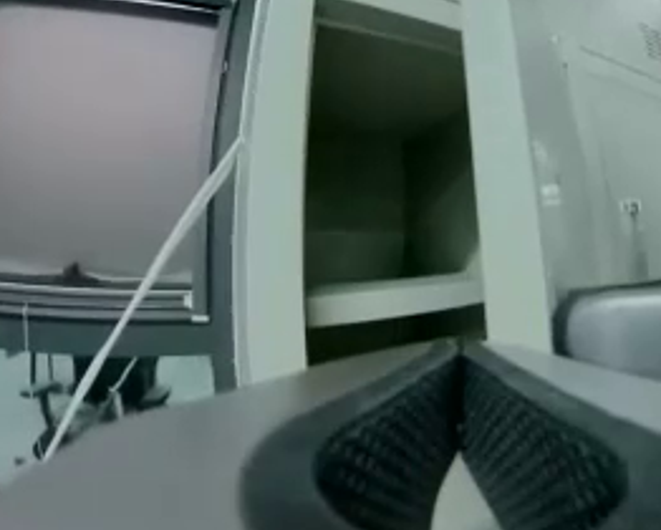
Q1. Determine whether the spot at pixel <374, 251> is located at a distance greater than 29 cm from the camera. Yes or no?
A1. yes

Q2. Determine whether the spot at pixel <452, 430> is located at a distance greater than 22 cm from the camera. Yes or no?
A2. no

Q3. Determine whether the spot at pixel <596, 347> is located at a distance greater than 3.9 cm from the camera. Yes or no?
A3. yes

Q4. Determine whether the spot at pixel <266, 213> is located at a distance greater than 10 cm from the camera. Yes or no?
A4. yes

Q5. Determine whether the spot at pixel <616, 251> is located at a distance greater than 10 cm from the camera. Yes or no?
A5. yes

